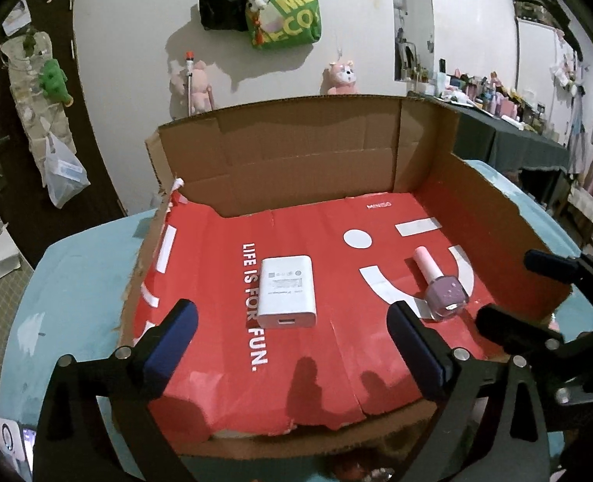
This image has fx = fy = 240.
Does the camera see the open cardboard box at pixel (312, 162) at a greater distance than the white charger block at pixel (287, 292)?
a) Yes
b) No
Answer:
a
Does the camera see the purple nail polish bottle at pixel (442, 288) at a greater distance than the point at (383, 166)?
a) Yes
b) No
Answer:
b
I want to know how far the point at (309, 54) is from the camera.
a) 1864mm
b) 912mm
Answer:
b
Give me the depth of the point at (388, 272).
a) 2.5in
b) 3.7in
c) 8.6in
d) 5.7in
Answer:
c
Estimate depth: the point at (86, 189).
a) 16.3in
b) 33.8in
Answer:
b
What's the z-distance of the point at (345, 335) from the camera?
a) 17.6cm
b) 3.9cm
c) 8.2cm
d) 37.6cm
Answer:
a
